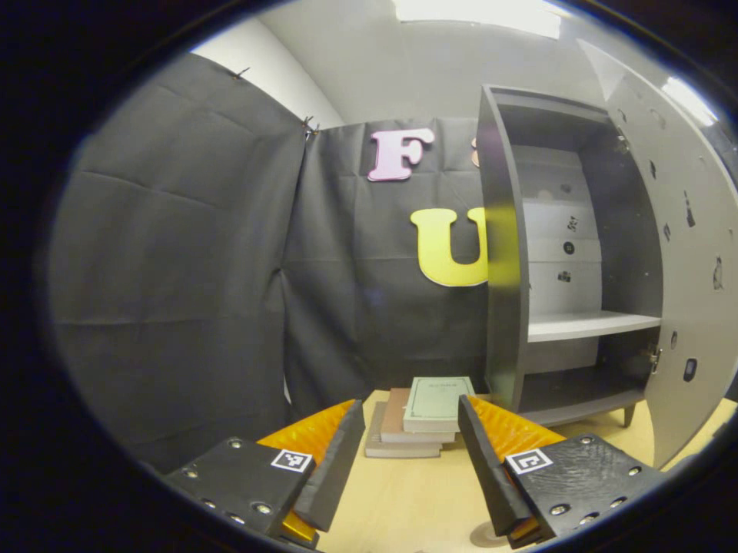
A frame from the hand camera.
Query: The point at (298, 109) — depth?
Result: 1.472 metres
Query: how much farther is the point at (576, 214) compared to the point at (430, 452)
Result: 0.138 metres
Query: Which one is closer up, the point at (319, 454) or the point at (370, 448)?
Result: The point at (319, 454)
